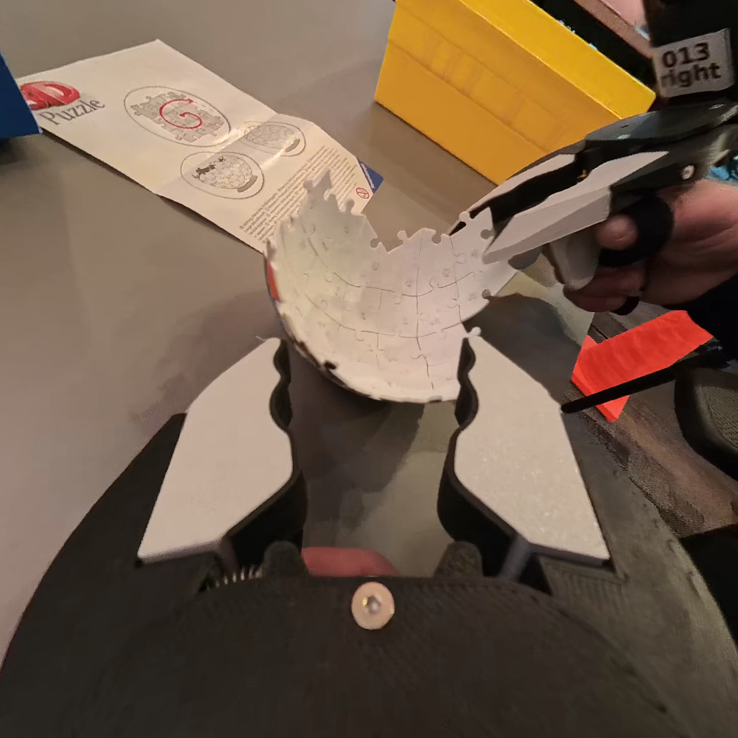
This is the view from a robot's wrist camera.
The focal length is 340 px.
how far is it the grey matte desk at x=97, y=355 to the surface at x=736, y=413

Around 33.6 centimetres

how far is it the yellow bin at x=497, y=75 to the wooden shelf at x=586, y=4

Around 136.8 centimetres

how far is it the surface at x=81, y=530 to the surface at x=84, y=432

Around 9.6 centimetres

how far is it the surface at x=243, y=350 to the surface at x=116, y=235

Around 9.2 centimetres

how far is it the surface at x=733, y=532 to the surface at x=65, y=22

Around 58.5 centimetres

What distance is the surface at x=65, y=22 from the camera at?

Around 24.8 centimetres

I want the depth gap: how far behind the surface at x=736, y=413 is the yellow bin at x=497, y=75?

Around 10.4 centimetres

